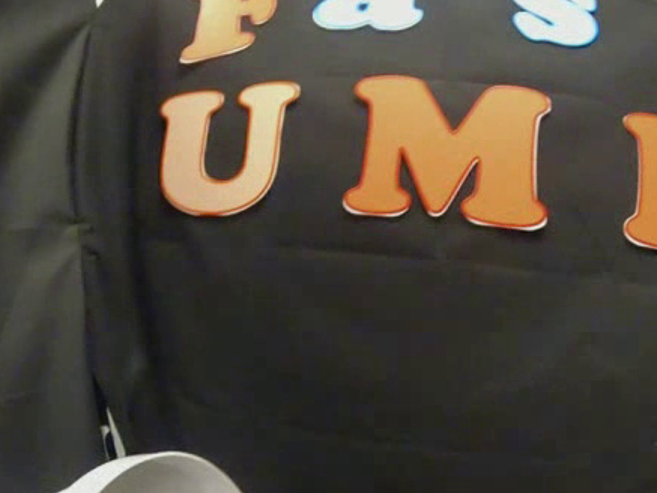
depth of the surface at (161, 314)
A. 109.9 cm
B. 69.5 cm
A.
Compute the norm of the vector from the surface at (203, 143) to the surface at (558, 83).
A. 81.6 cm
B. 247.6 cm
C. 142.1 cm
A.
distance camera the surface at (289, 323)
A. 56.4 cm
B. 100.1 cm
B.
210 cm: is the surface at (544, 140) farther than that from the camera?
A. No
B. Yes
A.
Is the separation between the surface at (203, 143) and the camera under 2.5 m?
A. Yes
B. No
A.
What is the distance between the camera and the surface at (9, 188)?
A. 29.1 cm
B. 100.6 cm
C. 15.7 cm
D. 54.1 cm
B.
